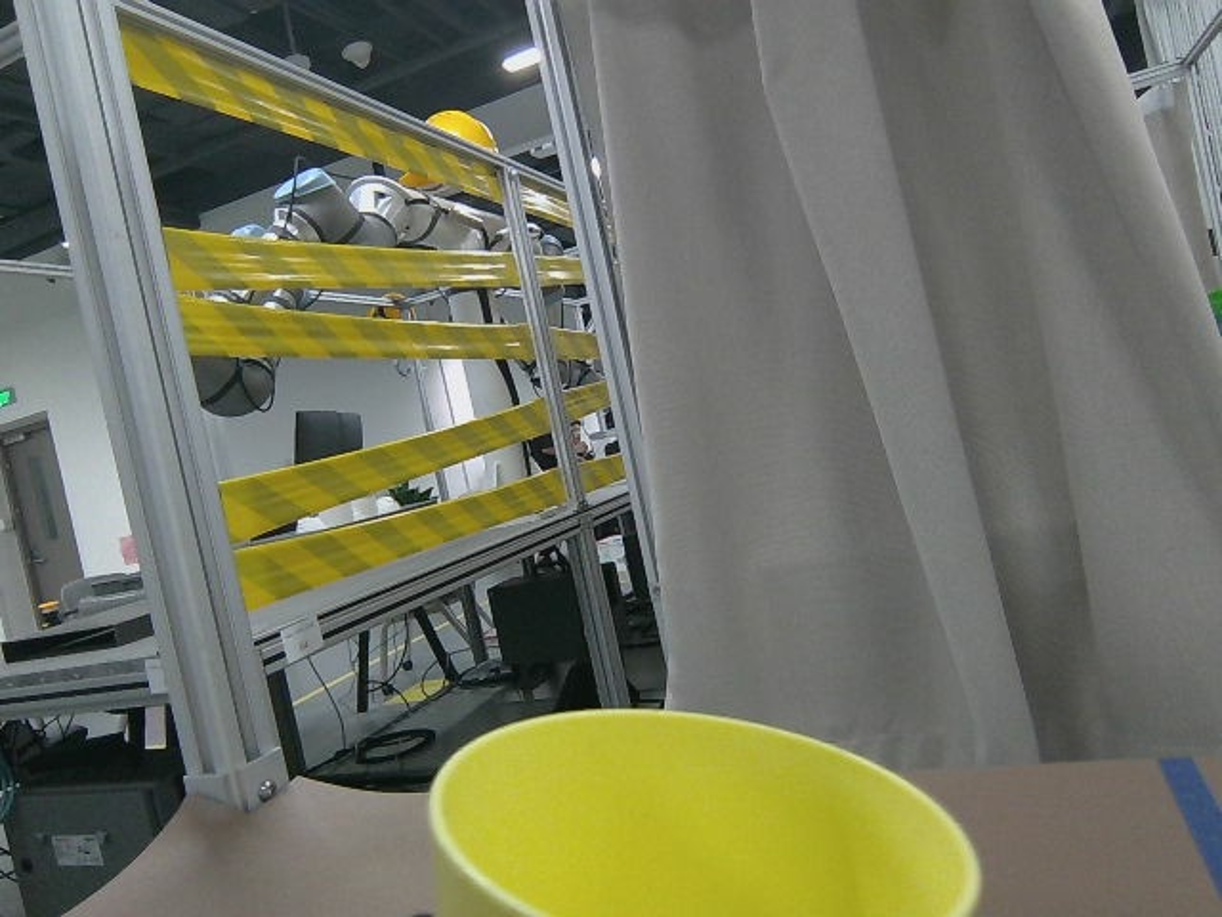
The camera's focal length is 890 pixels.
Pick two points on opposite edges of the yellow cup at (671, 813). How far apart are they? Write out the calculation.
Actual span ≈ 8.2 cm
Edges: (430, 813), (946, 813)
Span in the image = 946 − 430 = 516 px
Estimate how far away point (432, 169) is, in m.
1.918
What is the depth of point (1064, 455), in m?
0.772
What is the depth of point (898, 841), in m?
0.148
